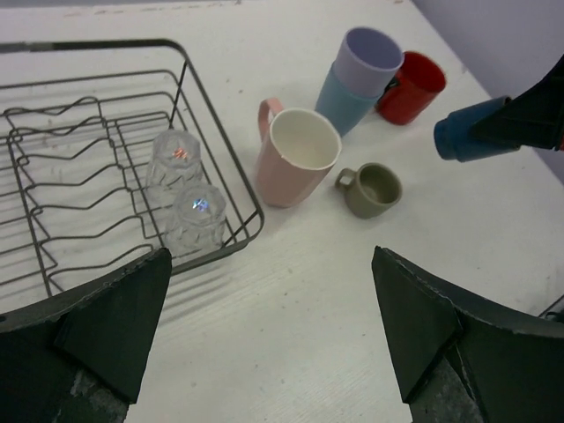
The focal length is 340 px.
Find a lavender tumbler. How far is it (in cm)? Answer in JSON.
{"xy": [363, 79], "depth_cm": 41.0}
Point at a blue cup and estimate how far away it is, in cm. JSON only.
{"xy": [341, 106], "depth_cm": 45.5}
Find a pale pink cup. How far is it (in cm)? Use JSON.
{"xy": [300, 150], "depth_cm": 41.7}
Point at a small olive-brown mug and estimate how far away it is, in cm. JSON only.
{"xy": [361, 193], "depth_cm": 44.2}
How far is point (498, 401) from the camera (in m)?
0.063
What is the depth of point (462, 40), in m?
0.795
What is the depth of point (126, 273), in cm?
11.1
